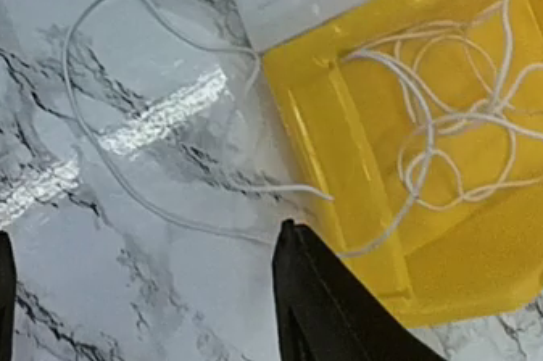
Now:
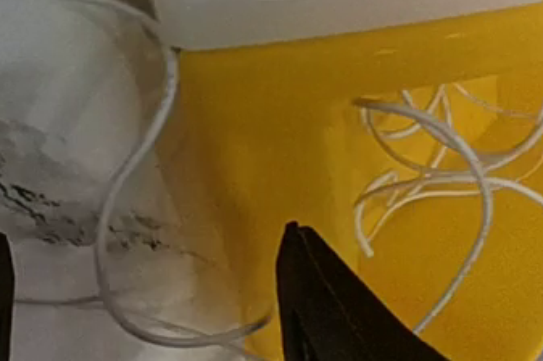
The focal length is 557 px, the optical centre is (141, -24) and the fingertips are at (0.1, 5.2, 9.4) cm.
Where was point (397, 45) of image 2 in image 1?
[344, 22]
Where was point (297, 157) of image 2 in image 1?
[319, 94]
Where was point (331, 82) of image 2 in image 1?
[321, 48]
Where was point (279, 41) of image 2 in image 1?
[296, 34]
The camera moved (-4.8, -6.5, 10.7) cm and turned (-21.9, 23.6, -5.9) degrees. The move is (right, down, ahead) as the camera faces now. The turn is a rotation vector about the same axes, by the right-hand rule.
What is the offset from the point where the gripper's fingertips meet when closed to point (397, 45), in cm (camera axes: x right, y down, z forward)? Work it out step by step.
Match in image 1: (344, 22)
Lens distortion: large, but it has little effect on this depth
Corrected for the turn = (344, 22) rotated by (21.9, -23.6, 5.9) degrees = (112, -186)
Shift in x = 112 - 397 = -285 px
Pixels from centre = 112 - 141 = -29 px
Depth = (focal length * move right - pixels from centre * move ahead) / shift = (557 * (-4.8) - (-29) * 10.7) / (-285) = (-2673.6 - (-310.3)) / (-285) = -2363.3 / (-285) = 8.3 cm
Right of the camera ~ 4.1 cm
Down from the camera ~ 1.1 cm
From the fingertips = (right, down, depth) - fingertips = (4.1, 1.1, 8.3) - (0.1, 5.2, 9.4) = (4.0, -4.1, -1.1) cm
Between the fingers? no
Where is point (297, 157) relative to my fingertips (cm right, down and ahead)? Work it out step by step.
Match in image 1: (319, 94)
Lens distortion: large, but it has little effect on this depth
Corrected for the turn = (319, 94) rotated by (21.9, -23.6, 5.9) degrees = (79, -120)
Shift in y = -120 - 157 = -277 px
Pixels from centre = -120 - (-24) = -96 px
Depth = (focal length * move down - pixels from centre * move ahead) / shift = (557 * (-6.5) - (-96) * 10.7) / (-277) = (-3620.5 - (-1027.2)) / (-277) = -2593.3 / (-277) = 9.4 cm
Right of the camera ~ 2.8 cm
Down from the camera ~ 3.2 cm
From the fingertips = (right, down, depth) - fingertips = (2.8, 3.2, 9.4) - (0.1, 5.2, 9.4) = (2.7, -2.0, 0.0) cm
Between the fingers? maybe
